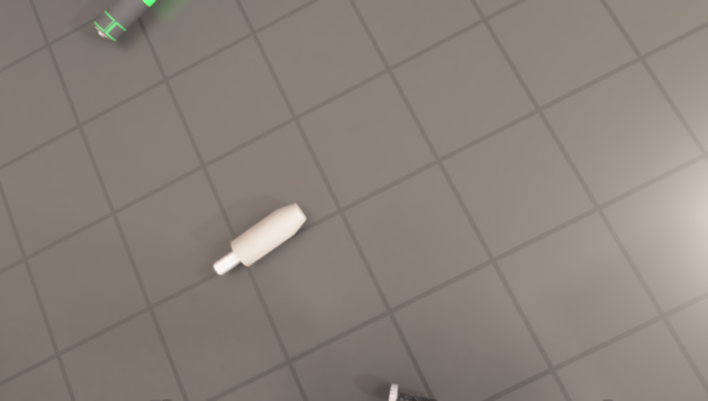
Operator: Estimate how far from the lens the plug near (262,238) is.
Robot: Its depth is about 180 mm.
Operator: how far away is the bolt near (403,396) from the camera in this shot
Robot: The depth is 172 mm.
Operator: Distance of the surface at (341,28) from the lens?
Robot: It's roughly 201 mm from the lens.
